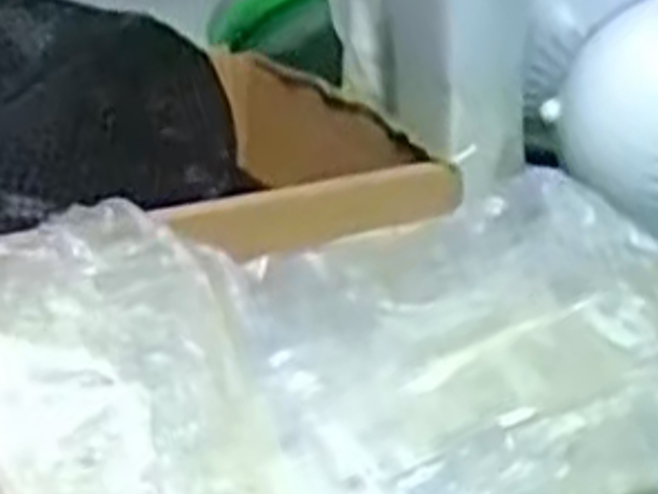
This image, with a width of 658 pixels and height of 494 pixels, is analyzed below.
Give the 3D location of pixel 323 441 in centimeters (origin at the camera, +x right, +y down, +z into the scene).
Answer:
(-0.1, 5.3, 37.8)

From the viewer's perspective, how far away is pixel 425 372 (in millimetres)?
396

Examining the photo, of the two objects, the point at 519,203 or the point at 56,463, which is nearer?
the point at 56,463

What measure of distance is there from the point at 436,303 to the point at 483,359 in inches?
1.19

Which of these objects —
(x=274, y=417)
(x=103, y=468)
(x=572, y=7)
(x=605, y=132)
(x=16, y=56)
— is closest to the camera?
(x=103, y=468)

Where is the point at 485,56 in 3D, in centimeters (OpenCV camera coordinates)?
(6.5, -7.9, 57.8)

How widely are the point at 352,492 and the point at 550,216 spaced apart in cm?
13.2

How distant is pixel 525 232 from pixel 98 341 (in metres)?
0.15

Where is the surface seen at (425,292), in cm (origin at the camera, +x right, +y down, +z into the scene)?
(2.9, 1.4, 42.3)

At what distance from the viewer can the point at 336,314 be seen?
41.7 cm

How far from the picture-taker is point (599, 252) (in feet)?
1.39

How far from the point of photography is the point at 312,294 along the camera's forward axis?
424mm

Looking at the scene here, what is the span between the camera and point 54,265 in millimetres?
389

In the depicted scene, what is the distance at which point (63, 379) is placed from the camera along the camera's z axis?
366mm

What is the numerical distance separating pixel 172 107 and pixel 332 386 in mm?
165

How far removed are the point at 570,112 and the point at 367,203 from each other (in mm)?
168

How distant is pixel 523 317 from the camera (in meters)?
0.41

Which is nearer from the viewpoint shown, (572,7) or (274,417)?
(274,417)

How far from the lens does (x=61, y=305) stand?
0.38m

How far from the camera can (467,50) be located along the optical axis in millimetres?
569

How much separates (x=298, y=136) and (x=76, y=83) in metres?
0.14

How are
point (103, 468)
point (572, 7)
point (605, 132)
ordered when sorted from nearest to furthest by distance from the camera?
point (103, 468) → point (605, 132) → point (572, 7)

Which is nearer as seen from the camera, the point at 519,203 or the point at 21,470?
the point at 21,470
